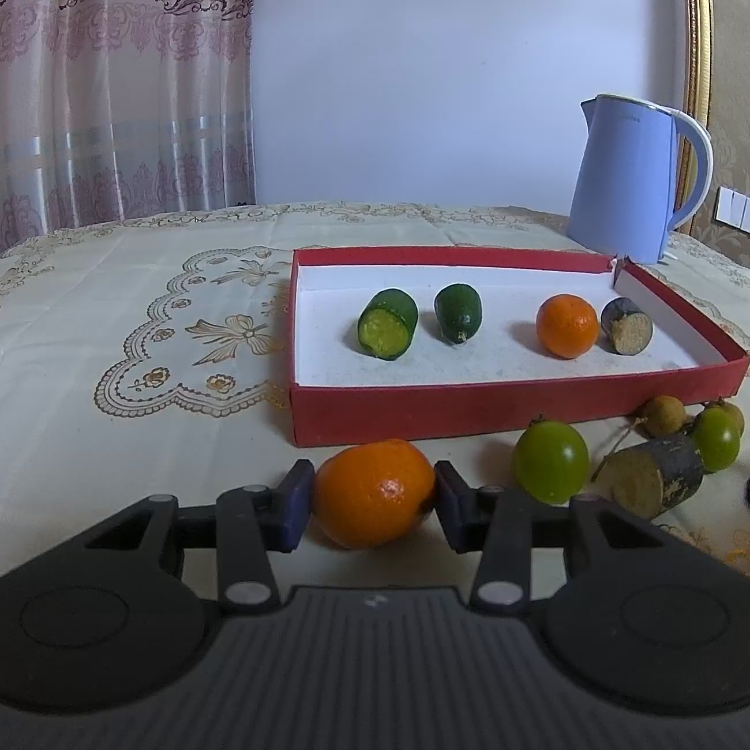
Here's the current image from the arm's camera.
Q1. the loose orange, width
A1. Roughly 1.5 inches.

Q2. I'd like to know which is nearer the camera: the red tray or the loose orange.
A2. The loose orange.

